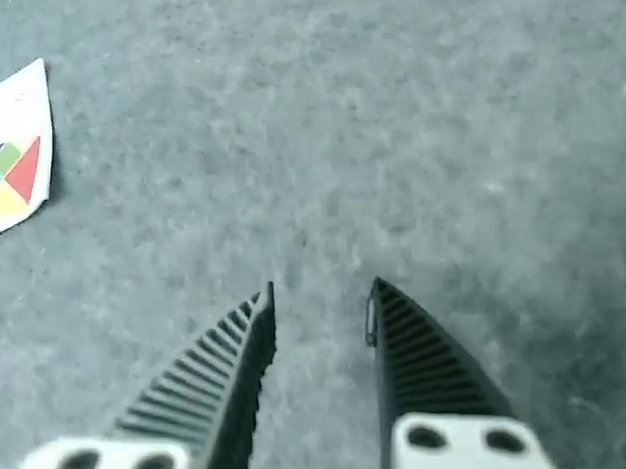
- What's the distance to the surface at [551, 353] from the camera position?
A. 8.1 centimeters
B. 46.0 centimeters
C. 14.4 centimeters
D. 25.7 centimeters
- C
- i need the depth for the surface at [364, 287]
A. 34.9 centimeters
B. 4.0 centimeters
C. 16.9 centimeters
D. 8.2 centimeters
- C
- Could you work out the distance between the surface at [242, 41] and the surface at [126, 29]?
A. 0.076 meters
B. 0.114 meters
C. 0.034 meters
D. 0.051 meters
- A
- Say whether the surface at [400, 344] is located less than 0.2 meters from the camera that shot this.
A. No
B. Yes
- B
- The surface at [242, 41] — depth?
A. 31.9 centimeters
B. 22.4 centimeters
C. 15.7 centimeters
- B
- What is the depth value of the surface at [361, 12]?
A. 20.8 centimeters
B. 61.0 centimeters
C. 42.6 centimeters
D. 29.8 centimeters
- A
